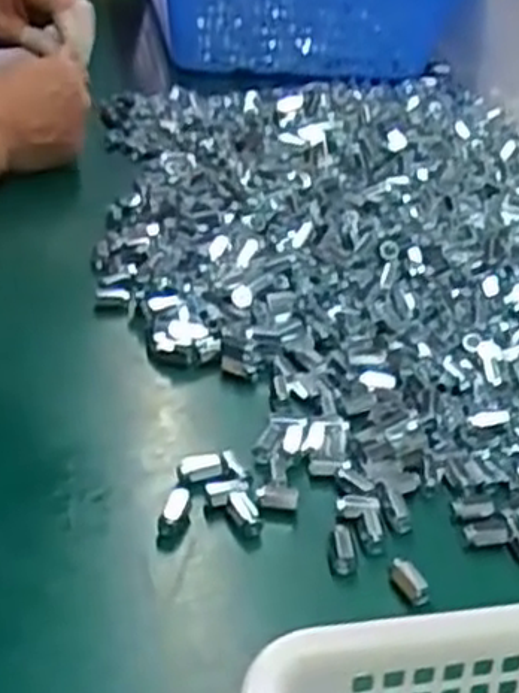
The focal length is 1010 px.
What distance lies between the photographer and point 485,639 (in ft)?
1.124

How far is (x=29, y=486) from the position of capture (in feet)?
1.670

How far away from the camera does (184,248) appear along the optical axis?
68.0 centimetres

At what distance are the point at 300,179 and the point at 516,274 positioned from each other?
0.548 ft

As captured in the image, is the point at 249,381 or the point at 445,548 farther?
the point at 249,381

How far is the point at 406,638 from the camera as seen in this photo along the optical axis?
0.337 metres

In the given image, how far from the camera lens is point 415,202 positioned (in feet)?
2.439

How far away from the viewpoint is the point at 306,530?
1.636 feet

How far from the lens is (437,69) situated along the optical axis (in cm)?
113.3

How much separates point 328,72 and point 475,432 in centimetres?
66.1

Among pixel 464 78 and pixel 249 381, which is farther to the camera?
pixel 464 78

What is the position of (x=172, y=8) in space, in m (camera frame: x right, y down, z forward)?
(-0.096, -0.374, 1.119)

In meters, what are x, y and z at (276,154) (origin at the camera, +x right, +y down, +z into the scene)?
(0.013, -0.141, 0.744)

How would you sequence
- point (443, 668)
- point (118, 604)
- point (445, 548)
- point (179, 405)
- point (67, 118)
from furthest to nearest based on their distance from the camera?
point (67, 118), point (179, 405), point (445, 548), point (118, 604), point (443, 668)

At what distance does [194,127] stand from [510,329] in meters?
0.372

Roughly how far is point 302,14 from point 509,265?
20.68 inches

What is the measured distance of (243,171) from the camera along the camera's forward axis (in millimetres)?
732

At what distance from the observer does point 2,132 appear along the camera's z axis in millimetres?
795

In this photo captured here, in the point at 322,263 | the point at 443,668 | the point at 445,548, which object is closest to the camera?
the point at 443,668

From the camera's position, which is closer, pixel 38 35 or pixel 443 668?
pixel 443 668

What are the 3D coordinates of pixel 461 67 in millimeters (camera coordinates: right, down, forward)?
(231, -317, 1141)

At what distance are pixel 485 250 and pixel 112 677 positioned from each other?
40.5 centimetres

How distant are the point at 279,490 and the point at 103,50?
86.4 cm
